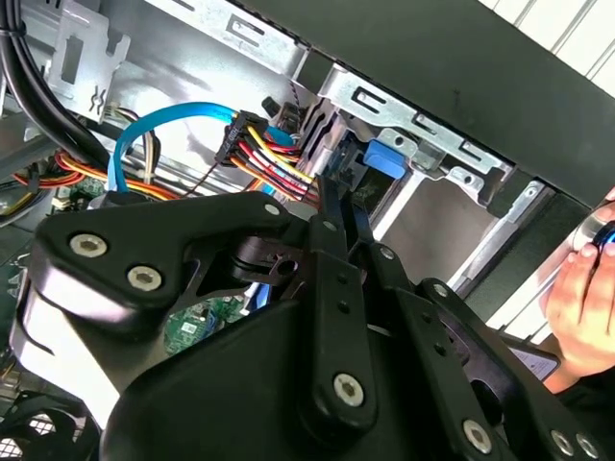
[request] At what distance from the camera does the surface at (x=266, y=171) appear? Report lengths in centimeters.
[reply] 15.8 cm, roughly.
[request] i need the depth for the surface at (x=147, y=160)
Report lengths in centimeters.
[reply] Somewhere near 24.7 cm.
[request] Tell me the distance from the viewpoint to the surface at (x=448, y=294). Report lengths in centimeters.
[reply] 11.6 cm from the camera.
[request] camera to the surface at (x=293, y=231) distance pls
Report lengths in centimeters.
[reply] It's about 11.5 cm away.
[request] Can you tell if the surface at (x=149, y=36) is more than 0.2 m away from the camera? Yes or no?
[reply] yes
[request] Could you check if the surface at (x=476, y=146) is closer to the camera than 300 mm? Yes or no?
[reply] yes
